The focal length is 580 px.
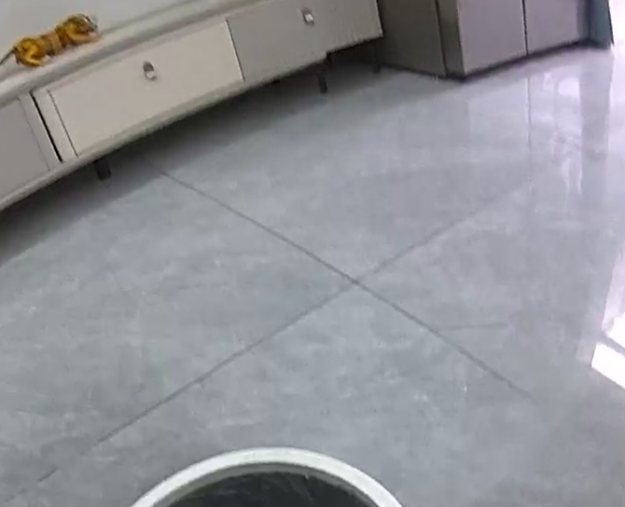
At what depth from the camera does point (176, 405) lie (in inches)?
32.72

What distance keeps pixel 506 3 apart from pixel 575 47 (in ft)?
1.87

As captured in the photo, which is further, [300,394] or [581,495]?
[300,394]

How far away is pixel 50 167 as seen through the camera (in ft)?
4.73

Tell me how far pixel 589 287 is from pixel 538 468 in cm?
39.6

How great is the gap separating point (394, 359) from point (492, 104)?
110.5 centimetres

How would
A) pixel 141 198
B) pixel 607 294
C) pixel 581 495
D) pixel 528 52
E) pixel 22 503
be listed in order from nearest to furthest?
pixel 581 495
pixel 22 503
pixel 607 294
pixel 141 198
pixel 528 52

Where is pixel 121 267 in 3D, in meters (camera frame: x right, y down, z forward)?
(-0.408, 0.023, 1.198)

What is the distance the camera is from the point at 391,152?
1.45 metres

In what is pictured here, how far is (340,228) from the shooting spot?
3.852 ft

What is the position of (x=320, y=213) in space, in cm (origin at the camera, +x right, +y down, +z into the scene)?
(1.8, -8.6, 123.9)

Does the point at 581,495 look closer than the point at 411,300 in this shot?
Yes

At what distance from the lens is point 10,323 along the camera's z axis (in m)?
1.10

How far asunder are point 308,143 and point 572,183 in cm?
70.0

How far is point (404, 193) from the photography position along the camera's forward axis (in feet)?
4.13

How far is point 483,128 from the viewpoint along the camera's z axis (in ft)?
4.98

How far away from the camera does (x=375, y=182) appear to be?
1325mm

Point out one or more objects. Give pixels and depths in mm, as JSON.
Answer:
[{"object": "bin", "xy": [268, 456], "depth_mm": 415}]
